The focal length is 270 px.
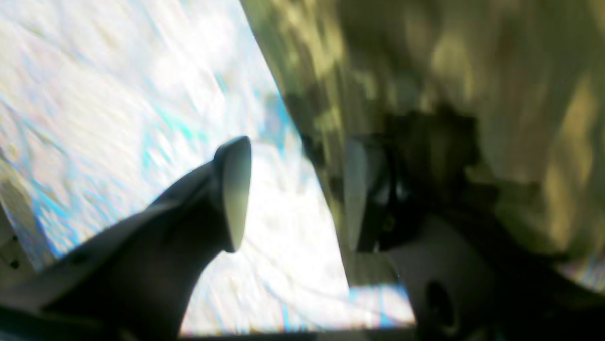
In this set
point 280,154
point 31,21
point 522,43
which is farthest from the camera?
point 31,21

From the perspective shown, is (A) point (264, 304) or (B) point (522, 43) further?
(A) point (264, 304)

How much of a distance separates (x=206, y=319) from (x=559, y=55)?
0.329m

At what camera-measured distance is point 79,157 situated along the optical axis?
0.918 ft

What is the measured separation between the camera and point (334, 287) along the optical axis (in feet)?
0.654

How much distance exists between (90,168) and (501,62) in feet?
1.129

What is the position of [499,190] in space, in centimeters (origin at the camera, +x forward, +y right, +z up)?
(13.6, 10.0, -1.0)

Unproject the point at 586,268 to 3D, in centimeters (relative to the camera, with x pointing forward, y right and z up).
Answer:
(13.2, 14.3, -4.9)

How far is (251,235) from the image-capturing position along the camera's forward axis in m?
0.218

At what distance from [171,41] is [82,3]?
0.296 feet

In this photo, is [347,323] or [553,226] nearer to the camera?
[553,226]

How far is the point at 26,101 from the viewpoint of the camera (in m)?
0.286

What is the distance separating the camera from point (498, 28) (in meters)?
0.115

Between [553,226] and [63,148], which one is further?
[63,148]

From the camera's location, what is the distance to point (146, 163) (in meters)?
0.242

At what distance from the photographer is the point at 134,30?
199mm

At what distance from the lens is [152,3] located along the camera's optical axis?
185 mm

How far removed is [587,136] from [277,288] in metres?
0.213

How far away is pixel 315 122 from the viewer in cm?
16.6

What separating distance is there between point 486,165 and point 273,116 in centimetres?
12.3

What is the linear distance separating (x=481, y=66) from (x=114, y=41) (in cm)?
24.7

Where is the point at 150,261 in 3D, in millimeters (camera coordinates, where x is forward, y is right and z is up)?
(65, -36, -21)

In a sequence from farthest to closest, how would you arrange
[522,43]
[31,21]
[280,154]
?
1. [31,21]
2. [280,154]
3. [522,43]
